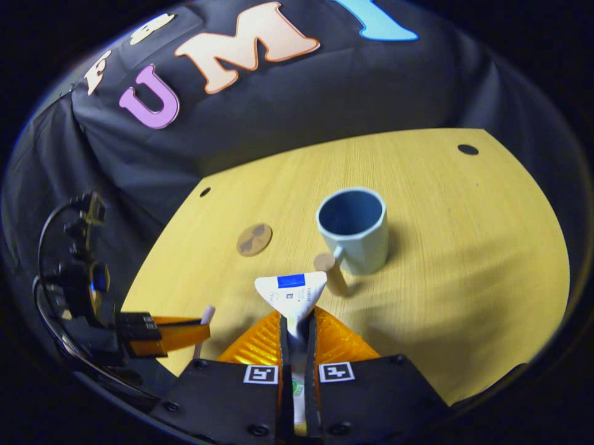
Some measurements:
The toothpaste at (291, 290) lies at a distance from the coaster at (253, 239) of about 28 cm.
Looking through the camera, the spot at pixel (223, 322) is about 29 cm away.
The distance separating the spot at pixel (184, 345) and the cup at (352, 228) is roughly 30 cm.
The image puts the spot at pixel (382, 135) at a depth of 50 cm.
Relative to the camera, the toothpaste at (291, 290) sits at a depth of 13 cm.
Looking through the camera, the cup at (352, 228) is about 28 cm away.
